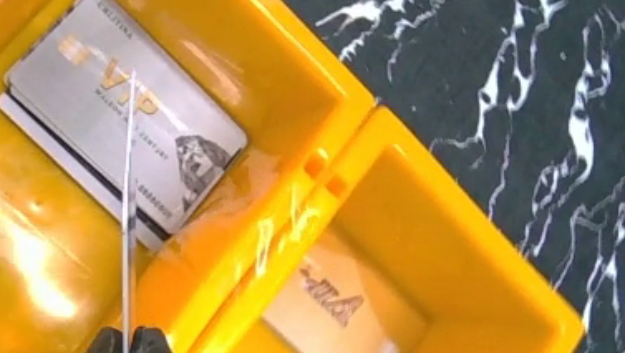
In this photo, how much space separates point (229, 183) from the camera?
0.918 feet

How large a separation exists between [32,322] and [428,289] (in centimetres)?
16.4

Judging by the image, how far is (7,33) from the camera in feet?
0.814

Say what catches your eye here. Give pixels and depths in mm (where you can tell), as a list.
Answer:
- silver-grey card (67,93): 267 mm
- tan card (340,309): 319 mm
- thin card (126,184)

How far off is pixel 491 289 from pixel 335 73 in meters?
0.104

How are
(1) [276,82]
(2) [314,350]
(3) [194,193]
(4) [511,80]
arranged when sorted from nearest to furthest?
(1) [276,82]
(3) [194,193]
(2) [314,350]
(4) [511,80]

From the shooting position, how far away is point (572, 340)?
11.24 inches

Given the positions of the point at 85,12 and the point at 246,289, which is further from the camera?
the point at 85,12

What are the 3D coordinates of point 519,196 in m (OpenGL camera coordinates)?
(0.101, -0.011, -0.387)

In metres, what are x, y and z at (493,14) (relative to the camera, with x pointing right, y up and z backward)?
(0.086, 0.079, -0.392)

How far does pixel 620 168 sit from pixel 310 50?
9.63 inches

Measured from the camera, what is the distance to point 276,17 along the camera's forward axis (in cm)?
23.9

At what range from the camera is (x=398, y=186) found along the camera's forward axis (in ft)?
0.875

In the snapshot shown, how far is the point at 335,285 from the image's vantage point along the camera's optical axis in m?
0.319

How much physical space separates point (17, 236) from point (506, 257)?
0.179 meters

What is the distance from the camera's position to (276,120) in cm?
28.0

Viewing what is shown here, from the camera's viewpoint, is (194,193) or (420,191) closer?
(420,191)

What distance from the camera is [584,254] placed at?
404 millimetres
